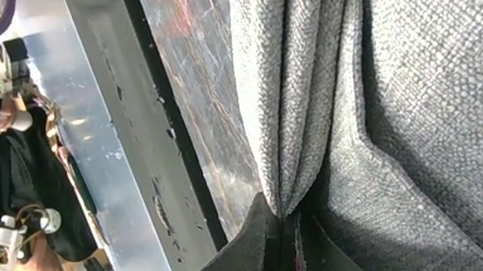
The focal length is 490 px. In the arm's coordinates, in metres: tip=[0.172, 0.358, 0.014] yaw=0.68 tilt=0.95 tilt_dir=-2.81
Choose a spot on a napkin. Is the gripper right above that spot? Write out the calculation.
Napkin: at (458, 86)
Where the gripper would land: (285, 206)
Error right in the image ≈ 0.048 m
Error up in the image ≈ 0.060 m
Image right, in the arm's axes = (cos(yaw), sin(yaw)) = (cos(0.68), sin(0.68)) = (0.778, 0.629)
Image up, in the arm's axes = (-sin(yaw), cos(yaw)) = (-0.629, 0.778)
Move = error right × image right + error up × image up = 0.048 × (0.778, 0.629) + 0.060 × (-0.629, 0.778) = (0.000, 0.077) m
Goal = tip + move = (0.172, 0.358) + (0.000, 0.077) = (0.172, 0.435) m
Length of the move = √(0.000² + 0.077²) = 0.077 m
Lined up (within 0.02 m)? 0.077 ≥ 0.02, so no
